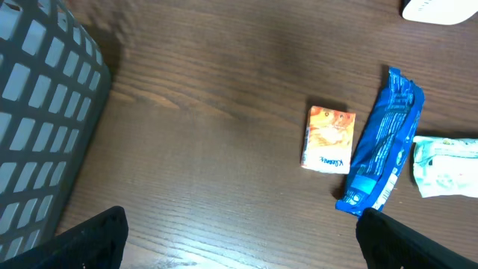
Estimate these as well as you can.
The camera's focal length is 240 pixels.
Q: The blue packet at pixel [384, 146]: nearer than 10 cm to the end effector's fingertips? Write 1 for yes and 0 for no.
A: 0
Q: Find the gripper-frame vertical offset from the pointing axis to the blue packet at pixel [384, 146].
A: 6.5 cm down
